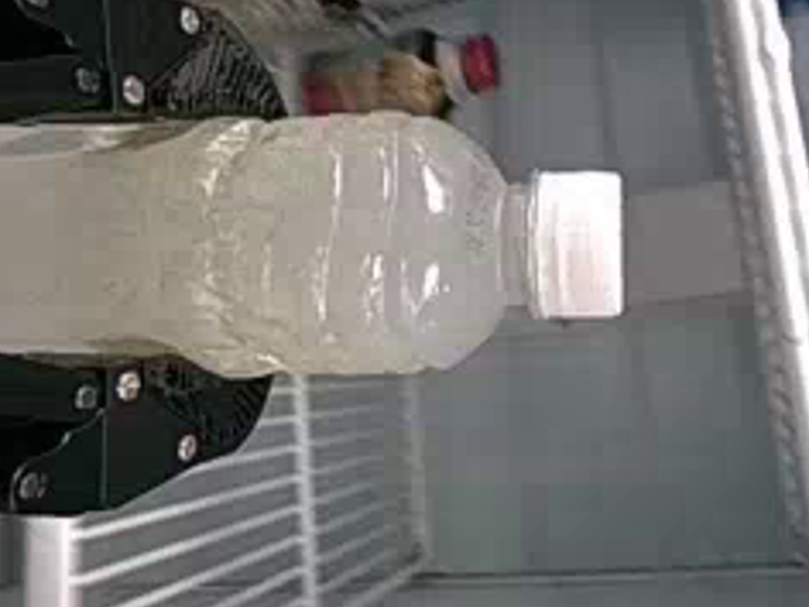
(1) Measured from the camera's view, what's the offset of the white cap @ (574, 210) from the bottle @ (317, 245) in left/right, up/down and forward/back?
Solution: 2.0in right, 0.3in up, 0.2in forward.
(2) Would the robot find the white cap @ (574, 210) too wide for its fingers, which open to 1.2in?
Solution: No.
